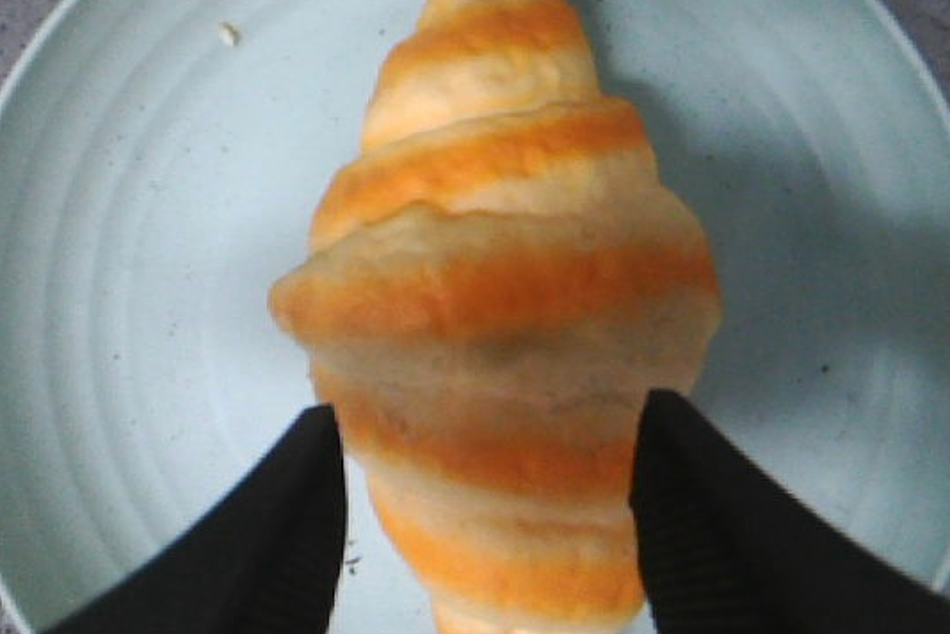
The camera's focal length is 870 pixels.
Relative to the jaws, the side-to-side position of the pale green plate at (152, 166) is 7 cm left.
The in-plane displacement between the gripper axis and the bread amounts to 0 cm left and 1 cm up.
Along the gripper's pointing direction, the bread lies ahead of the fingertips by 3 cm.
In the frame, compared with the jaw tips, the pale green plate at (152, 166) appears higher.
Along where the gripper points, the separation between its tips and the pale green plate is 8 cm.
